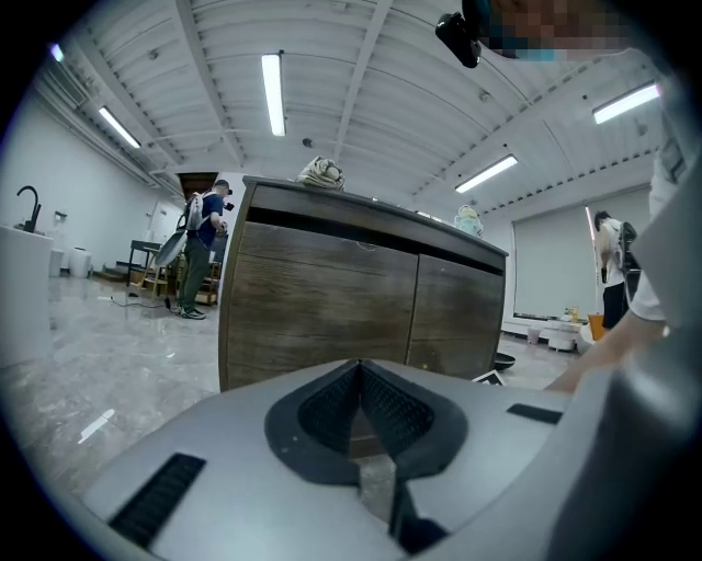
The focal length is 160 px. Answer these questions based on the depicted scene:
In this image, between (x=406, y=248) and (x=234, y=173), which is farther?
(x=234, y=173)

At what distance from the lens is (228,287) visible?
0.256 metres

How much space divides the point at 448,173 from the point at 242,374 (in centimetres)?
352.3

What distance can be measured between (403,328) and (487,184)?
374.5 cm

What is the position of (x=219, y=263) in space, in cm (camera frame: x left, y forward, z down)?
(202.9, 212.6, -25.3)

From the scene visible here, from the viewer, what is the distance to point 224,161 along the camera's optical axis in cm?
240.4

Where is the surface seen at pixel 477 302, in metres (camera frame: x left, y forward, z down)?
(-0.360, 0.415, 0.067)

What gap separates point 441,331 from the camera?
37.7 cm

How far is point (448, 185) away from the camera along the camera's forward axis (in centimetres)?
258.0

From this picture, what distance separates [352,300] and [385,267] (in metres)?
0.097

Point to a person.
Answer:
(202,245)

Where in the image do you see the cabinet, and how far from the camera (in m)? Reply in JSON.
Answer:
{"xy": [363, 301], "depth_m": 0.324}

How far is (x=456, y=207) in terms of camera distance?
11.299 ft

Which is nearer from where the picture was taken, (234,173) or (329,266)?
(329,266)

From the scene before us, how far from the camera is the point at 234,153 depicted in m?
2.158

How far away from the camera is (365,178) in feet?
10.031

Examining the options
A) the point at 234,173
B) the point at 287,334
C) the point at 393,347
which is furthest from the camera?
the point at 234,173

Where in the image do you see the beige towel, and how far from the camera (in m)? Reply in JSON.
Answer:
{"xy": [323, 173], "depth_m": 0.288}

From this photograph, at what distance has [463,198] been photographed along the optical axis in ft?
10.024

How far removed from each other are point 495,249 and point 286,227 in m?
0.598
